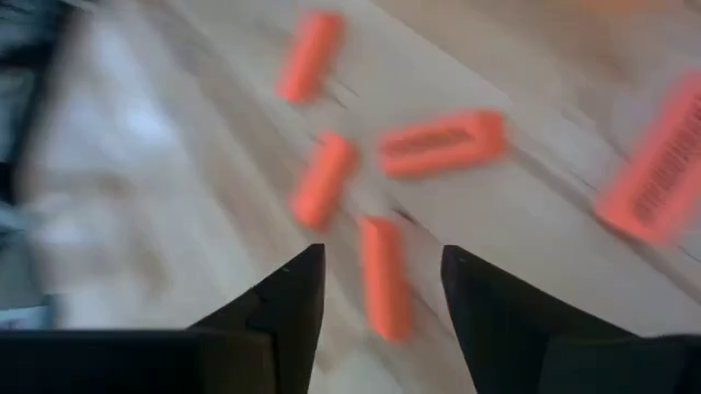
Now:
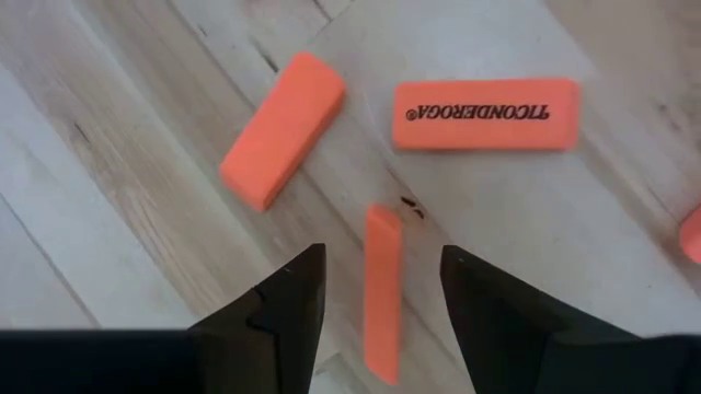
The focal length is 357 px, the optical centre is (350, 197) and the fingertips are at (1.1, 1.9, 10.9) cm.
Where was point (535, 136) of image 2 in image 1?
[468, 152]
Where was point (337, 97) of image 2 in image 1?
[350, 153]
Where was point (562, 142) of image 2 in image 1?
[486, 153]
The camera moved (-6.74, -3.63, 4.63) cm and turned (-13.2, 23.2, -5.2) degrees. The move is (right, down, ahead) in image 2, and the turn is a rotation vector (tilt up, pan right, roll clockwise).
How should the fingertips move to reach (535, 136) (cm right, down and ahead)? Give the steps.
Match in image 1: (468, 152)
Lens distortion: small
With the camera's turn undone = (468, 152) rotated by (13.2, -23.2, 5.2) degrees = (328, 73)
Disparity in x = 328 - 535 = -207 px
Pixels from centre = 328 - 350 = -22 px
Depth = (focal length * move right - pixels from centre * move ahead) / disparity = (357 * (-6.74) - (-22) * 4.63) / (-207) = (-2406.18 - (-101.86)) / (-207) = -2304.32 / (-207) = 11.1 cm
Right of the camera = (x - centre x) * depth / focal length = (535 - 350) * 11.1 / 357 = 5.8 cm
Down from the camera = (y - centre y) * depth / focal length = (136 - 197) * 11.1 / 357 = -1.9 cm
From the fingertips = (right, down, depth) - fingertips = (5.8, -1.9, 11.1) - (1.1, 1.9, 10.9) = (4.7, -3.8, 0.2) cm
Between the fingers? no
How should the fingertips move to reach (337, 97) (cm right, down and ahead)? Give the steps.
Match in image 1: (350, 153)
Lens distortion: small
With the camera's turn undone = (350, 153) rotated by (13.2, -23.2, 5.2) degrees = (201, 49)
Disparity in x = 201 - 337 = -136 px
Pixels from centre = 201 - 350 = -149 px
Depth = (focal length * move right - pixels from centre * move ahead) / disparity = (357 * (-6.74) - (-149) * 4.63) / (-136) = (-2406.18 - (-689.87)) / (-136) = -1716.31 / (-136) = 12.6 cm
Right of the camera = (x - centre x) * depth / focal length = (337 - 350) * 12.6 / 357 = -0.5 cm
Down from the camera = (y - centre y) * depth / focal length = (97 - 197) * 12.6 / 357 = -3.5 cm
From the fingertips = (right, down, depth) - fingertips = (-0.5, -3.5, 12.6) - (1.1, 1.9, 10.9) = (-1.6, -5.4, 1.7) cm
Between the fingers? no
